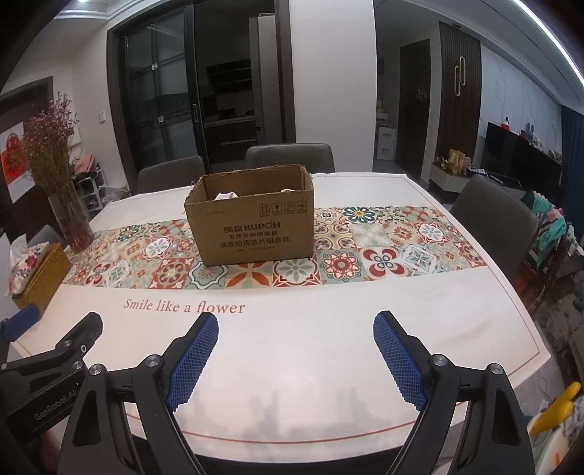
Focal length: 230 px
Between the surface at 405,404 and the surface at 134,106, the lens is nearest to the surface at 405,404.
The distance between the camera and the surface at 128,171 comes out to 1.57 m.
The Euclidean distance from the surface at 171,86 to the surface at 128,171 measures 0.87 m.
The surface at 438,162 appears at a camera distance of 2.17 m.
